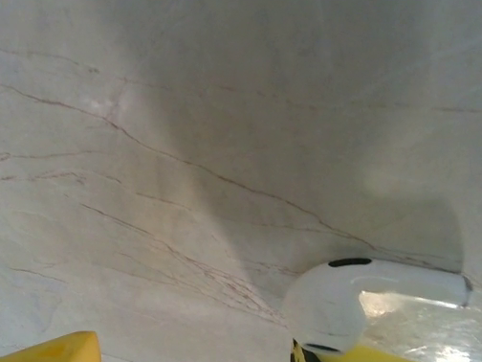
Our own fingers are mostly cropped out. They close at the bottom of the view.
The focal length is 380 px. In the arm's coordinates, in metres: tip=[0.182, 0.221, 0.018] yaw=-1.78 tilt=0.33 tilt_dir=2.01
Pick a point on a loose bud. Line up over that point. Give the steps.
Loose bud: at (329, 302)
Spot straight below the gripper: (204, 316)
Error right in the image ≈ 0.027 m
Error up in the image ≈ 0.023 m
Image right, in the arm's axes = (cos(yaw), sin(yaw)) = (cos(-1.78), sin(-1.78)) = (-0.208, -0.978)
Image up, in the arm's axes = (-sin(yaw), cos(yaw)) = (0.978, -0.208)
Move = error right · image right + error up · image up = 0.027 · (-0.208, -0.978) + 0.023 · (0.978, -0.208) = (0.017, -0.031) m
Target = tip + move = (0.182, 0.221) + (0.017, -0.031) = (0.199, 0.190) m
Distance to move = √(0.017² + (-0.031)²) = 0.035 m
Lined up already (within 0.02 m)? 0.035 ≥ 0.02, so no
